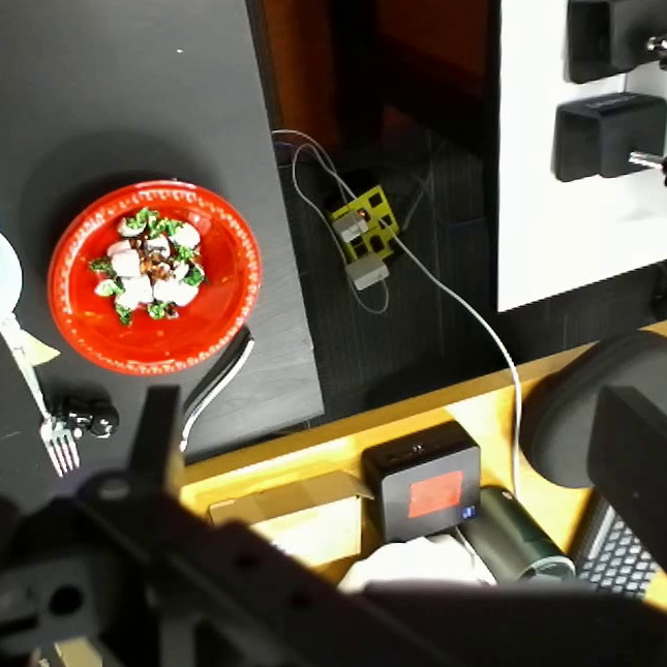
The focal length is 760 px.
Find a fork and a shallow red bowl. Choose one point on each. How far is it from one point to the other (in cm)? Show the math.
Fork: pixel (57, 436), depth ≈ 75.1 cm
Shallow red bowl: pixel (154, 349), depth ≈ 68.9 cm
Difference across the image ≈ 13.6 cm
Depth difference = 75.1 − 68.9 = 6.2 cm
Total distance = √(difference across the image² + depth difference²) = √(13.6² + 6.2²) = 14.9 cm
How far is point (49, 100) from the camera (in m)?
0.583
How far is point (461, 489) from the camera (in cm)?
87.7
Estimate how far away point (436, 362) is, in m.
2.000
